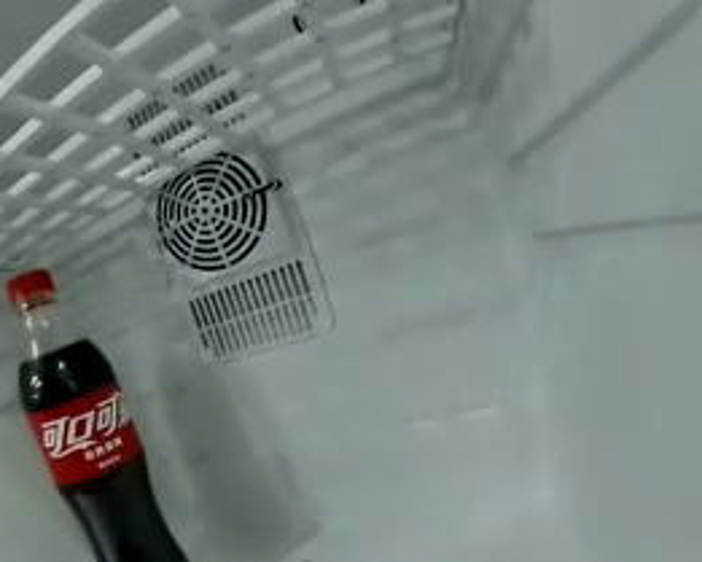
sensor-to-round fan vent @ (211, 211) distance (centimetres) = 26
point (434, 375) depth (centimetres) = 27
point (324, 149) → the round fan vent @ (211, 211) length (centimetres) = 8
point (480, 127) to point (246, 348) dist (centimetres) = 20
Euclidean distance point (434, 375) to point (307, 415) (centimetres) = 9
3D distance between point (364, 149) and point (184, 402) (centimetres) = 22
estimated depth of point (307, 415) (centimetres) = 28
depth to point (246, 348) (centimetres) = 28
